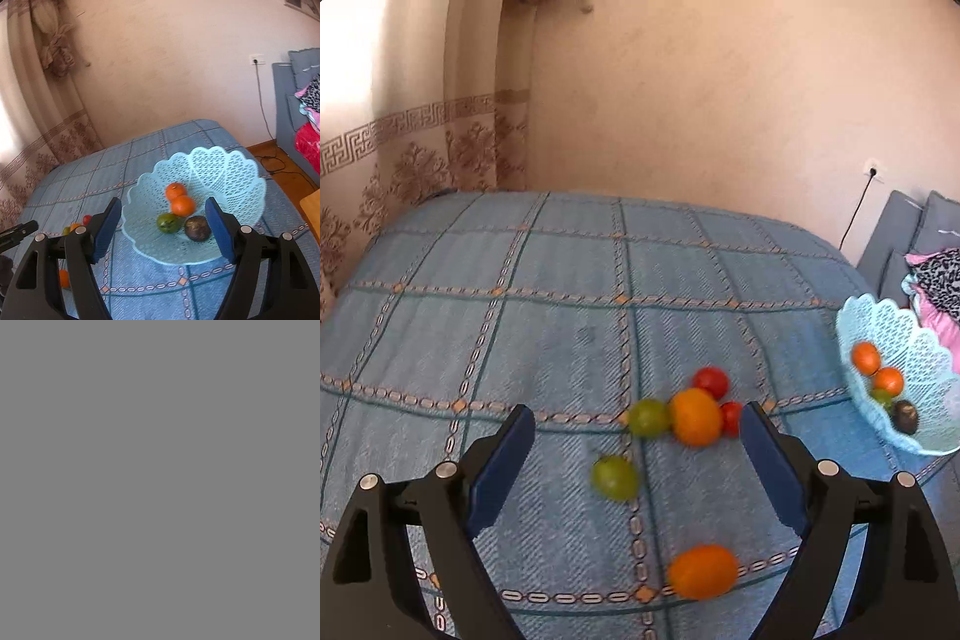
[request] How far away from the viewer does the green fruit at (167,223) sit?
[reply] 8.0 in
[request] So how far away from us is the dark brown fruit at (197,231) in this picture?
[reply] 7.1 in
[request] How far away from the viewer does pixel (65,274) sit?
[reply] 6.6 in
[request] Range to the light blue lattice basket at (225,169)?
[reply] 9.9 in
